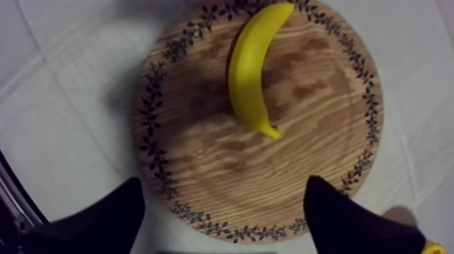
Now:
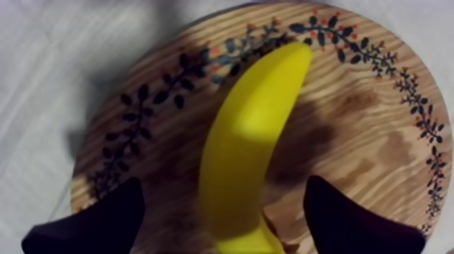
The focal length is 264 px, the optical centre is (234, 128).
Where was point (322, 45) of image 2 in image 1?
[300, 11]
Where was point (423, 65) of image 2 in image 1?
[357, 35]
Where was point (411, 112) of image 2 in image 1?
[350, 59]
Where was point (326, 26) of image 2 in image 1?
[303, 3]
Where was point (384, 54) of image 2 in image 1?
[333, 23]
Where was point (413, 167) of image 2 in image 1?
[353, 96]
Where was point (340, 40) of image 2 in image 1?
[309, 10]
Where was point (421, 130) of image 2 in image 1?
[357, 73]
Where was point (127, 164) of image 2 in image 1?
[192, 43]
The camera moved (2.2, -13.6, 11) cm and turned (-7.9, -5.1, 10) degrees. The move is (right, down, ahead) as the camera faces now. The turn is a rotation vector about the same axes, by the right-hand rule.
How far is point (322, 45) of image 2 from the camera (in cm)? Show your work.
Same point in image 1: (300, 11)
Lens distortion: too large to triangulate
Depth ≈ 13.3 cm
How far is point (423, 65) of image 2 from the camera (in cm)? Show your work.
Same point in image 1: (357, 35)
Lens distortion: too large to triangulate
Depth ≈ 14.1 cm
